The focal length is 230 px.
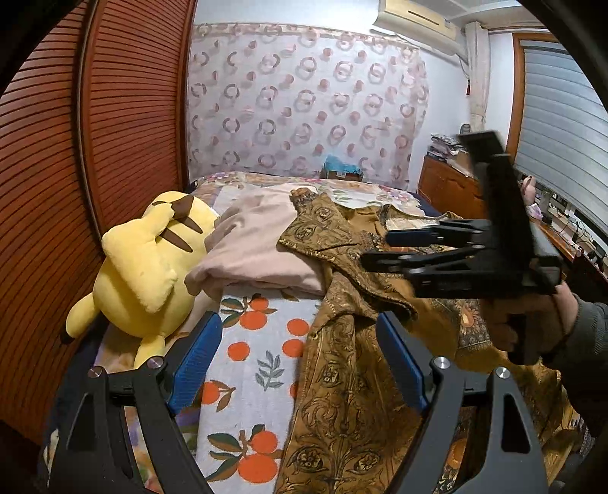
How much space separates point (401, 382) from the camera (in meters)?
0.07

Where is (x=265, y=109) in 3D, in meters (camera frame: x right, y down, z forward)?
(-0.293, -1.279, 1.763)

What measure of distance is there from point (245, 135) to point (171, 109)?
1091mm

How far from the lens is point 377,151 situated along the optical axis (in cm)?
200.3

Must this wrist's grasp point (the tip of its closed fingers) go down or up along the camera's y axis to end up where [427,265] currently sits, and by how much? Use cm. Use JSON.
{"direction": "up", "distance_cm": 2.8}

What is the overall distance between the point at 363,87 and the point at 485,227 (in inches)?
84.70

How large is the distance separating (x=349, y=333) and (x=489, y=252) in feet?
0.43

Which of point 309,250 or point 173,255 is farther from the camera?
point 173,255

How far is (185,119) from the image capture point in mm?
1002

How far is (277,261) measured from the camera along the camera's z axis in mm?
250

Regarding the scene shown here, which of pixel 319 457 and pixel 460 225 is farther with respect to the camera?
pixel 460 225

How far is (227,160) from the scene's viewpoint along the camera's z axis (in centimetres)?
199.5

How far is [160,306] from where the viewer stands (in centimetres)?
35.1

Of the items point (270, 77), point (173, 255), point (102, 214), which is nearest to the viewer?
point (173, 255)

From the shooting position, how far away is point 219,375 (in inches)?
6.63

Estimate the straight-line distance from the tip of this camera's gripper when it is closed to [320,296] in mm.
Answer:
125

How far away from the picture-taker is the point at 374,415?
0.471 ft

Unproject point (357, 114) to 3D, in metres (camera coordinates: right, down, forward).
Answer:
(0.541, -1.282, 1.821)

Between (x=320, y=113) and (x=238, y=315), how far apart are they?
208.6 cm

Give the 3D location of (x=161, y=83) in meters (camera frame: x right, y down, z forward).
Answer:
(-0.594, -0.747, 0.678)

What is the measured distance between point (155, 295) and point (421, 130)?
251.6cm

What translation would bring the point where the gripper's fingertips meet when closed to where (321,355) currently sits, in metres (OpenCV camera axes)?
(0.019, 0.046, 0.047)

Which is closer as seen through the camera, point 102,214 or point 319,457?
point 319,457

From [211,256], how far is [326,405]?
0.640ft

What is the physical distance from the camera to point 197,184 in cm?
123.0

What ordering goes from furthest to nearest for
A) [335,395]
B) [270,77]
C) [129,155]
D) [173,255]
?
1. [270,77]
2. [129,155]
3. [173,255]
4. [335,395]

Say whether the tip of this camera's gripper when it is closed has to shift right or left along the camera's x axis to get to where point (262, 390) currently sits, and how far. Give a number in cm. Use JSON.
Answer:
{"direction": "left", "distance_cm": 2.8}
